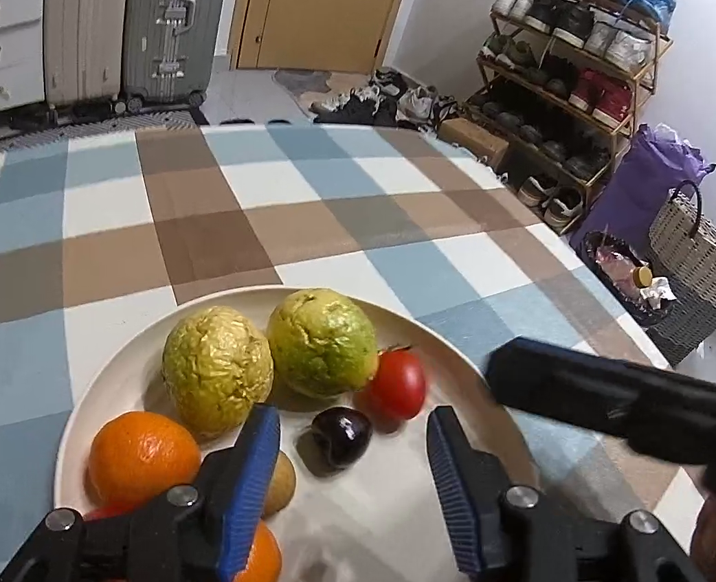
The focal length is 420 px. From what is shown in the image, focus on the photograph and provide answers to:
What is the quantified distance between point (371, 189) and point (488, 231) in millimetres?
118

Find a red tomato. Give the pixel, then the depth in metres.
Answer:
(396, 383), 0.205 metres

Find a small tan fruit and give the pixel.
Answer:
[278, 482]

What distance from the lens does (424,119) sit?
2052mm

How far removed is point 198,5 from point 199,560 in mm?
1843

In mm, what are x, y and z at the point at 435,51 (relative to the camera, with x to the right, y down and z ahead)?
(519, -1608, 2492)

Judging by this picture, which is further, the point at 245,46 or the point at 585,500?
the point at 245,46

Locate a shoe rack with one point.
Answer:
(563, 60)

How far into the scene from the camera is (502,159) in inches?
69.56

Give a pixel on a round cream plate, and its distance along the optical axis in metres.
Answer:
(103, 396), 0.156 metres

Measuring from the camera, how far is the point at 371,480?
0.599 ft

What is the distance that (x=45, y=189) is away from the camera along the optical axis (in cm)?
26.5

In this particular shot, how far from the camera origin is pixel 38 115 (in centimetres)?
125.0

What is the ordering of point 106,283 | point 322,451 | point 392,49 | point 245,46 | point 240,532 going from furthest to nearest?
point 392,49 > point 245,46 > point 106,283 > point 322,451 > point 240,532

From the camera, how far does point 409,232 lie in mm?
344

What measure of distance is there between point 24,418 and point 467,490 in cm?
20.2

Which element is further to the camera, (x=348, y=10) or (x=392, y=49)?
(x=392, y=49)

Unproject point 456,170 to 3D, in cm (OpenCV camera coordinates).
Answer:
(11.5, -14.1, 47.4)

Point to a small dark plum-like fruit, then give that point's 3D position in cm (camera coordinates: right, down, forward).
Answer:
(339,435), at (-0.8, 6.4, 18.0)

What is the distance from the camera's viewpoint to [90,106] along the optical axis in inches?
54.16

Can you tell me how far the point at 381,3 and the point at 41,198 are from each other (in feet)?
9.699

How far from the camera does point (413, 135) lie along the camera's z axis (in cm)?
52.8
